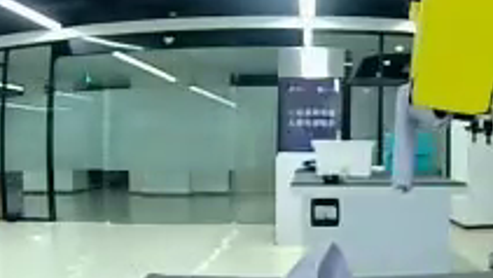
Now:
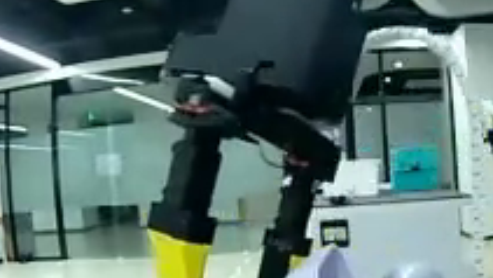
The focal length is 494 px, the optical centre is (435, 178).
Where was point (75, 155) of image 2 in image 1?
[70, 117]
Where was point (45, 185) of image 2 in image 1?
[38, 146]
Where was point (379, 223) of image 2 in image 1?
[371, 204]
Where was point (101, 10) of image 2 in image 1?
out of view
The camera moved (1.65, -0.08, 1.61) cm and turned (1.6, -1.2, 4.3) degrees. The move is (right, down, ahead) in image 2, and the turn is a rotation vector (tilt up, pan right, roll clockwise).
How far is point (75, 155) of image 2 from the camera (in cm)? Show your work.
Same point in image 1: (70, 117)
Lens distortion: too large to triangulate
Depth by eye ≈ 412.4 cm
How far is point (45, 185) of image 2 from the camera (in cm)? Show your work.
Same point in image 1: (38, 146)
Lens distortion: too large to triangulate
Depth by eye ≈ 399.4 cm
